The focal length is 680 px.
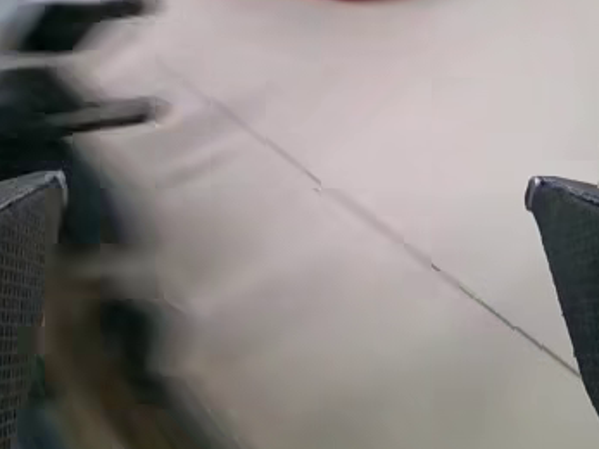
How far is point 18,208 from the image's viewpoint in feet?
0.27

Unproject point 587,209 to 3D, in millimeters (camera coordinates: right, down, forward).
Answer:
(37, -2, 95)

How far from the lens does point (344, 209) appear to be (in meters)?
0.41

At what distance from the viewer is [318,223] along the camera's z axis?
39.8cm

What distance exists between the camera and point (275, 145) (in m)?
0.45

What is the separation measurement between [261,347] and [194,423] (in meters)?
0.05

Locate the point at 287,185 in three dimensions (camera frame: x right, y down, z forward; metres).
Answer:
(-0.008, -0.024, 0.424)

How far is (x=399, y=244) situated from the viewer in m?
0.38

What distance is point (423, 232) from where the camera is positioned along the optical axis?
389 mm

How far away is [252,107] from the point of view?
48.7 centimetres

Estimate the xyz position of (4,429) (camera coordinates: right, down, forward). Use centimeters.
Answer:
(-3.4, 2.4, 7.6)

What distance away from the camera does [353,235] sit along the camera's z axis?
1.279 feet

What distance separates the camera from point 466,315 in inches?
13.67
